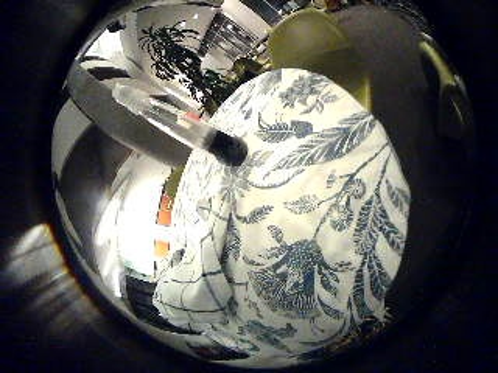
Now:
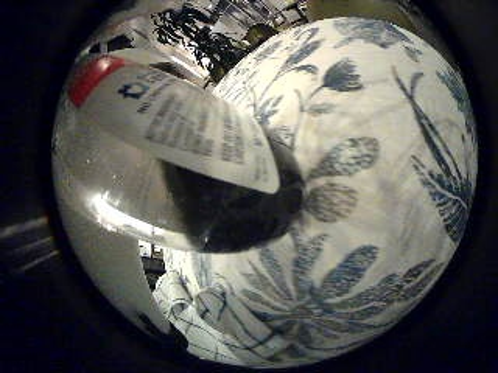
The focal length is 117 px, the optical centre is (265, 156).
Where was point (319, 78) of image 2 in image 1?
[244, 115]
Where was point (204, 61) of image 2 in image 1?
[198, 95]
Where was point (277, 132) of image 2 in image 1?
[231, 136]
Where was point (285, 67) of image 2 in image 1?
[238, 110]
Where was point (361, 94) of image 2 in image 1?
[250, 118]
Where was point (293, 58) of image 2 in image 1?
[242, 105]
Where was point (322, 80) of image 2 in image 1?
[244, 116]
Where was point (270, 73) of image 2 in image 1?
[234, 114]
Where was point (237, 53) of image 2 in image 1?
[225, 87]
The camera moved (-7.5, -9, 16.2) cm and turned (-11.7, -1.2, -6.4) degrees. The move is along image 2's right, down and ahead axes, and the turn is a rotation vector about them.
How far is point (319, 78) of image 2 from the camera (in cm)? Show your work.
Same point in image 1: (244, 115)
Lens distortion: too large to triangulate
Depth ≈ 7.9 cm
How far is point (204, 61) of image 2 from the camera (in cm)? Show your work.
Same point in image 1: (198, 95)
Lens distortion: too large to triangulate
Depth ≈ 128.1 cm
